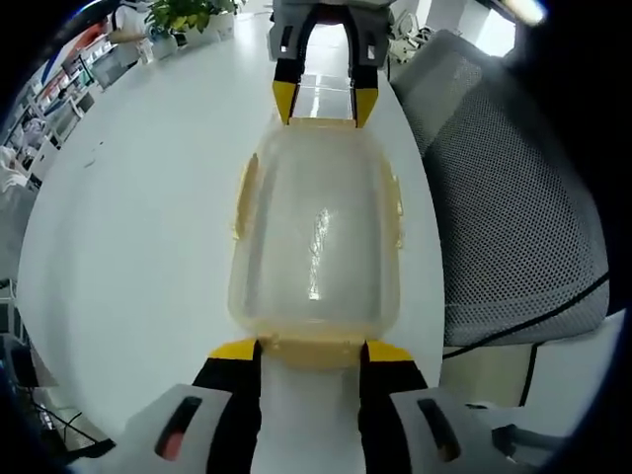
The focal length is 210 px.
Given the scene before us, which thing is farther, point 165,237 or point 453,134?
point 453,134

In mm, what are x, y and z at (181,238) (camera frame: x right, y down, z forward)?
(-126, -5, 171)

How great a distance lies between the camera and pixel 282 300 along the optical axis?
0.158 m

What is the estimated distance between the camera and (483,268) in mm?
147

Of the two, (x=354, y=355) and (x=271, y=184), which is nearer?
(x=354, y=355)

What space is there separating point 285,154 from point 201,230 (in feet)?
0.336

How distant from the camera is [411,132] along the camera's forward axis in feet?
0.768

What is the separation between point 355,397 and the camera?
0.440 feet

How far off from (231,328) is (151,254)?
114mm

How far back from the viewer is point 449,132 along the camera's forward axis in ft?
0.691

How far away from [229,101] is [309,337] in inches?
12.76

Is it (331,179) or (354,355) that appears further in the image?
(331,179)

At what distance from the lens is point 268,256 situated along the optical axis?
0.169 meters

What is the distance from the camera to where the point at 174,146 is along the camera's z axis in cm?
21.1

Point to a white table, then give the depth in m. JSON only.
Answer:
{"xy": [138, 197], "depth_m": 0.185}

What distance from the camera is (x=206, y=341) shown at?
0.144 metres

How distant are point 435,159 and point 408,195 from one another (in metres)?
0.106

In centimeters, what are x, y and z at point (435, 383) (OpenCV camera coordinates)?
(11.4, 12.9, 13.6)
